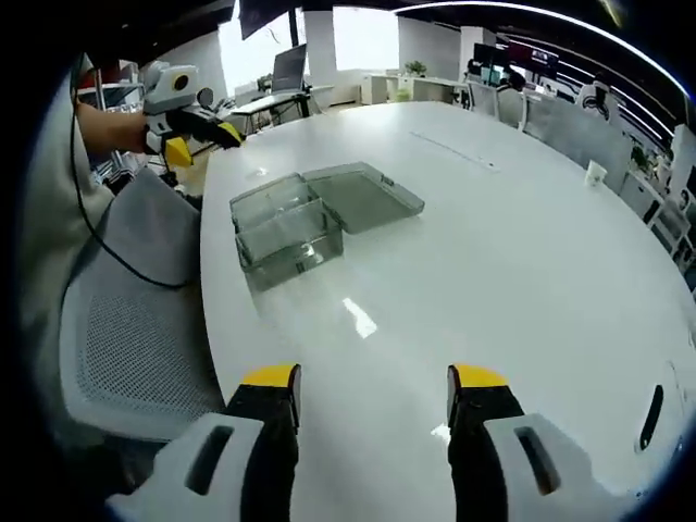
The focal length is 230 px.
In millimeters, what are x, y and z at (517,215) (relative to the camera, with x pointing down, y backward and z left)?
(-82, -314, -250)

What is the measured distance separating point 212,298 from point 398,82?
167.11 inches

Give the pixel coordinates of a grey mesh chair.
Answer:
[131, 315]

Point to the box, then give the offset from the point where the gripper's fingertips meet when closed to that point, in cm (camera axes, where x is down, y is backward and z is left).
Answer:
(288, 235), offset (-9.1, -13.4, 10.3)

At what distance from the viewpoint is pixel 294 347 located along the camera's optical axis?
199 mm

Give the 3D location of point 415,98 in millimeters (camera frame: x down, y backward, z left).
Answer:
(-2735, -2978, -826)

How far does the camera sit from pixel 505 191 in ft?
1.187

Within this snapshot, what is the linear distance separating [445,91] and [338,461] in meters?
4.576

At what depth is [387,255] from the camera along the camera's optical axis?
268 millimetres

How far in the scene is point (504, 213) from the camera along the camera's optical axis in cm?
31.6

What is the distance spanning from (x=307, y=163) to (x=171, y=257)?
0.333 meters

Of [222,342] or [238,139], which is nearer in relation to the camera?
[222,342]

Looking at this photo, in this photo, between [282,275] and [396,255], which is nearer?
[282,275]

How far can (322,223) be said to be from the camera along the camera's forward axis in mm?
287

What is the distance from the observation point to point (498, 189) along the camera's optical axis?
1.197 feet

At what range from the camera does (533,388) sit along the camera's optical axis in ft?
0.495

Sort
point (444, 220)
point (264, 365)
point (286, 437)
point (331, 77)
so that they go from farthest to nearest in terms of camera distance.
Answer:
point (331, 77)
point (444, 220)
point (264, 365)
point (286, 437)

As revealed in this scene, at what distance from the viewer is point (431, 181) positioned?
0.379 m

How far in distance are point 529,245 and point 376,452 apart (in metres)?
0.317
